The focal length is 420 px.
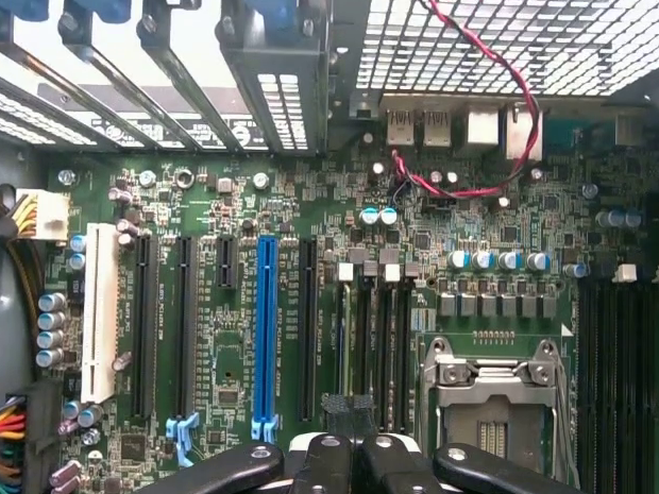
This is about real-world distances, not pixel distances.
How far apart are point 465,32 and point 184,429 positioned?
0.650 ft

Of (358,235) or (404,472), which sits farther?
(358,235)

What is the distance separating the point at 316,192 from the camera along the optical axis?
21.6 centimetres

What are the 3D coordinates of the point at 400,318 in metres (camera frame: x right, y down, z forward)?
(0.036, 0.036, 0.212)

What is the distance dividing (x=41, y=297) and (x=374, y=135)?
7.26 inches

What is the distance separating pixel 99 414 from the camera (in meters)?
0.208

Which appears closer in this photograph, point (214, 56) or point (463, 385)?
point (214, 56)

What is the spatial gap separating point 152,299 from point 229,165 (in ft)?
0.256

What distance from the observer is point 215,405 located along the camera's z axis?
0.692ft

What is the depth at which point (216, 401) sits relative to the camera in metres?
0.211

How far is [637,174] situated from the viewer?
219 millimetres

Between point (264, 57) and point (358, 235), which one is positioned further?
point (358, 235)

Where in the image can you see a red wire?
[535,111]

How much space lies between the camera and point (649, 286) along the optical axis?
0.211 meters

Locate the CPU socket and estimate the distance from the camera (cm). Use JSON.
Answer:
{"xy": [497, 399], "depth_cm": 21.0}

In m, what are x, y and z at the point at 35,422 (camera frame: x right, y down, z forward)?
(-0.136, 0.081, 0.189)

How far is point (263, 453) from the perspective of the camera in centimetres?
8.9

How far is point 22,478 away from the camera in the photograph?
0.610 feet

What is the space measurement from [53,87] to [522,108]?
18.6 cm
